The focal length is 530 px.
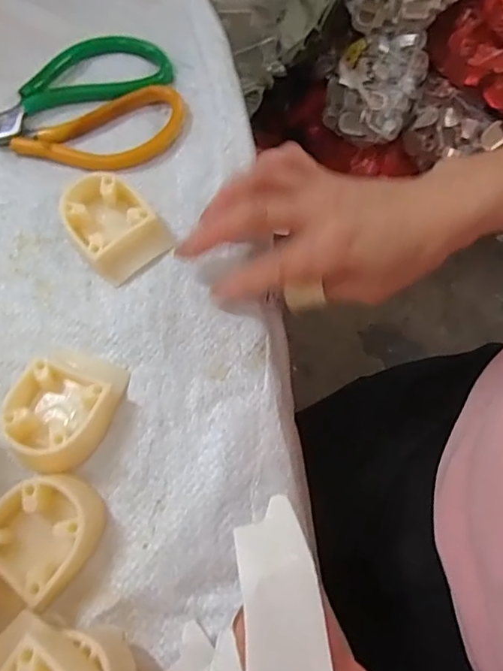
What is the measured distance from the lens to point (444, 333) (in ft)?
3.537

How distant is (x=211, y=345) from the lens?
29.7cm

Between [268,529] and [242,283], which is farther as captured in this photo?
[242,283]

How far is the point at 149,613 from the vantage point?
0.826ft

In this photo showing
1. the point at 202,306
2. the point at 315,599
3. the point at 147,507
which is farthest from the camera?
the point at 202,306

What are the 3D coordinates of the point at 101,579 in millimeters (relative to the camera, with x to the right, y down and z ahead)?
(-71, 116, 256)

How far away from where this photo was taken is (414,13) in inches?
35.90

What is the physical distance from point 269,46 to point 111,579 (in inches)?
35.98

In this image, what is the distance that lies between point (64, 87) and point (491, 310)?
0.955 m

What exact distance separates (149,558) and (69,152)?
0.244 meters

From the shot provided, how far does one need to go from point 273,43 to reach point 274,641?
96.5 cm

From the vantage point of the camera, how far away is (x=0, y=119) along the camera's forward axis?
1.134ft

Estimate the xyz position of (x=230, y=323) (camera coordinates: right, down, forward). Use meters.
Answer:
(-0.012, -0.007, 0.300)

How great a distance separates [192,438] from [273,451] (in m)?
0.043

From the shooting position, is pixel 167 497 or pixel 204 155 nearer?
pixel 167 497

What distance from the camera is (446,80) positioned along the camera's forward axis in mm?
1009

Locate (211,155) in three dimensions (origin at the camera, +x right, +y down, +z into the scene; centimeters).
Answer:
(-2.5, -11.6, 33.8)

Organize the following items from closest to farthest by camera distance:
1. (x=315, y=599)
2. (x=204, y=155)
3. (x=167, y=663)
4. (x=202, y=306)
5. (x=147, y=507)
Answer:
(x=315, y=599) → (x=167, y=663) → (x=147, y=507) → (x=202, y=306) → (x=204, y=155)

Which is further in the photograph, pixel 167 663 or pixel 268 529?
pixel 167 663

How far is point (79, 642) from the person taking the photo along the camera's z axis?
0.716 ft

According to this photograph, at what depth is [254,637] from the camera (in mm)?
181

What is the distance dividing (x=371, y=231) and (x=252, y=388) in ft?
0.345

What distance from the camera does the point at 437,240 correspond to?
278 mm
